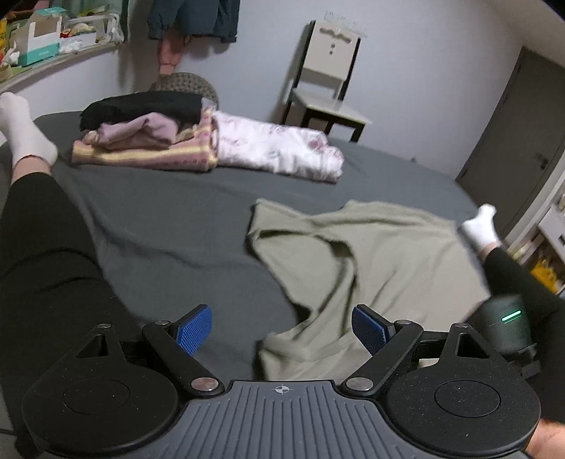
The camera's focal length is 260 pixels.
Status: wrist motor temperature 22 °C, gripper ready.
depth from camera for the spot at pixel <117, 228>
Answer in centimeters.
Approx. 28.5 cm.

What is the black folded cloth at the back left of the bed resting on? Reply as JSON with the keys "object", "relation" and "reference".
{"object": "black folded cloth", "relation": "on", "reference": "pile of folded cloths"}

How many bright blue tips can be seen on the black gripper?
Two

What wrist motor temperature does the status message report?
22 °C

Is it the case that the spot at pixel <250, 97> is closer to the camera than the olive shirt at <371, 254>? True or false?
False.

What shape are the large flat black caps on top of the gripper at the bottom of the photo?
The caps are round, like discs.

